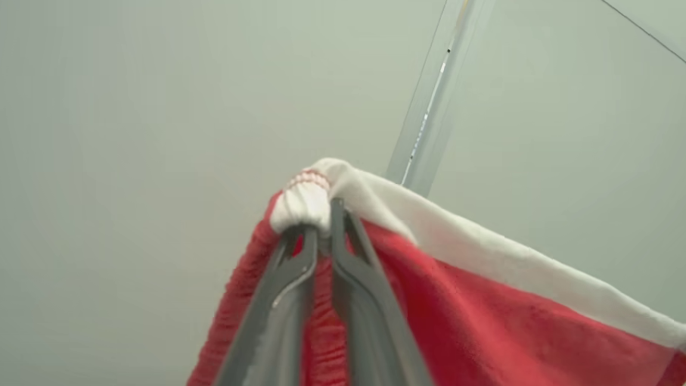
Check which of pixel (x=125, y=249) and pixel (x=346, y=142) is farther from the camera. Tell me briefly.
Pixel (x=346, y=142) lies farther out.
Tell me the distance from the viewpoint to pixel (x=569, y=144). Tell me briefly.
Close to 669 millimeters.
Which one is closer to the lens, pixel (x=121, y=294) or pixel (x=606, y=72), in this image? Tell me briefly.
Should be pixel (x=121, y=294).
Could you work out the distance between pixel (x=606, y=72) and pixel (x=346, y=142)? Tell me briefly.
My estimate is 513 millimeters.
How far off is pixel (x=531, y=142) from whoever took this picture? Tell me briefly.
Looks like 639 millimeters.
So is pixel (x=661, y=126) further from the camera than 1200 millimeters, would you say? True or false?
false
